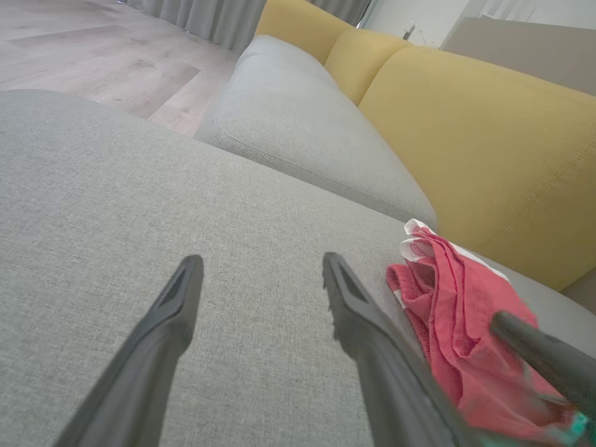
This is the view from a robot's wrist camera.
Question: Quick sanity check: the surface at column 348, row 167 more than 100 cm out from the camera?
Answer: No

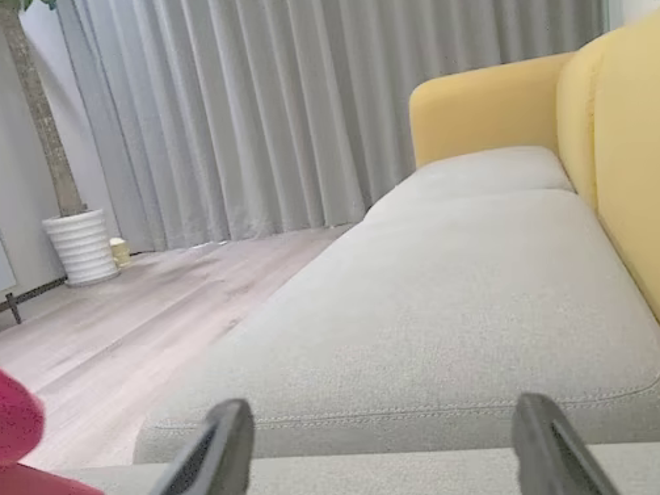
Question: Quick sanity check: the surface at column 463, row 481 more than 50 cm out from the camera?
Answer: No

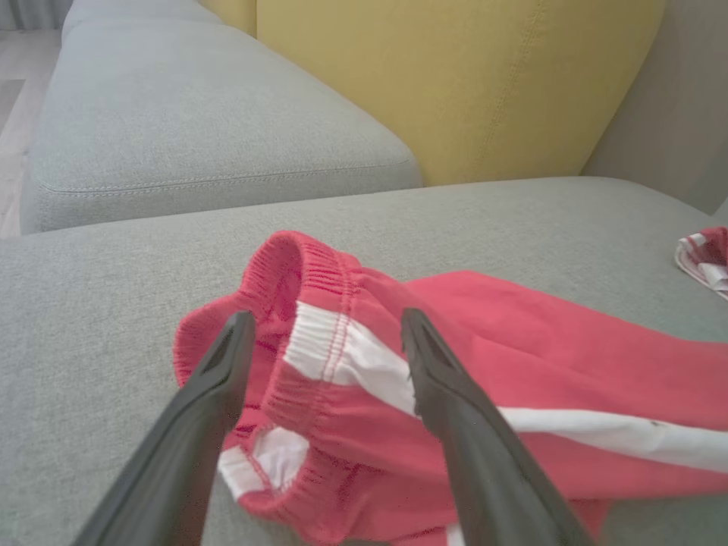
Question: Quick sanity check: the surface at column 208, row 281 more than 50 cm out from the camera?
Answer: No

